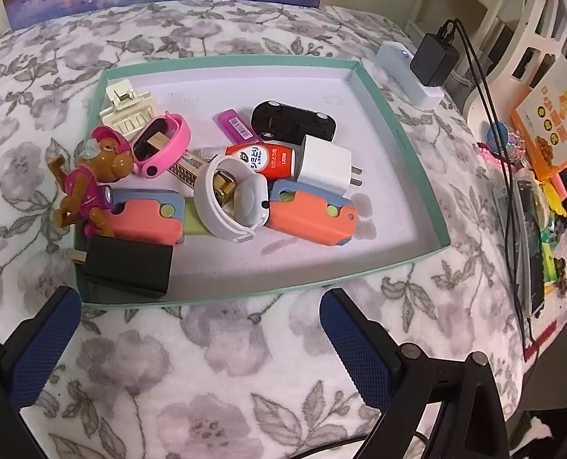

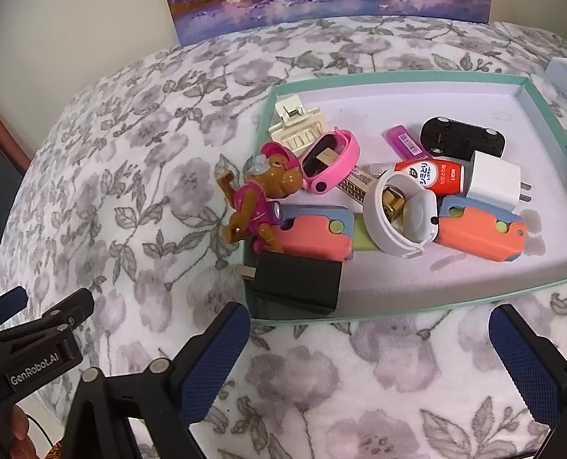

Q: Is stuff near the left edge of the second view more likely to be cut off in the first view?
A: yes
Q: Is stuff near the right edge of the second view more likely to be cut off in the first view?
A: no
